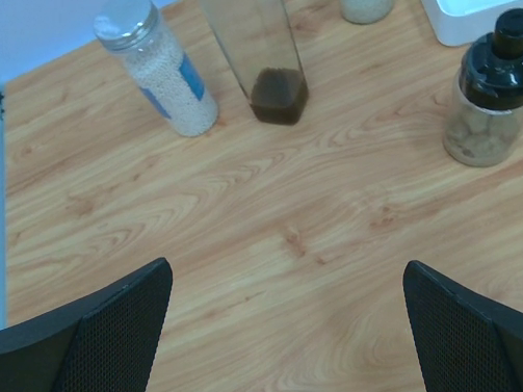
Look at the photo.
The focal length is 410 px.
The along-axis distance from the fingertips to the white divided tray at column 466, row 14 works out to 12.8 inches.
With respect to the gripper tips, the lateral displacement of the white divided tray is 6.8 inches right.
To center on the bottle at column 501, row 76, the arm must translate right.
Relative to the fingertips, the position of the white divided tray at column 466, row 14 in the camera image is higher.
